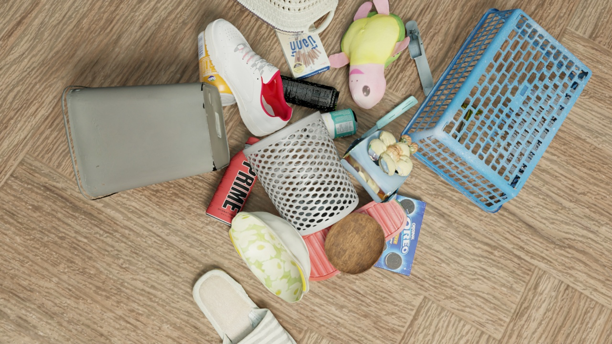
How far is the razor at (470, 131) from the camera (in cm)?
91.2
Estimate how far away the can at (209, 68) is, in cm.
89.1
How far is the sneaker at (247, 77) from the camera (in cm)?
83.0
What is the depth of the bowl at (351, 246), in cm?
80.2
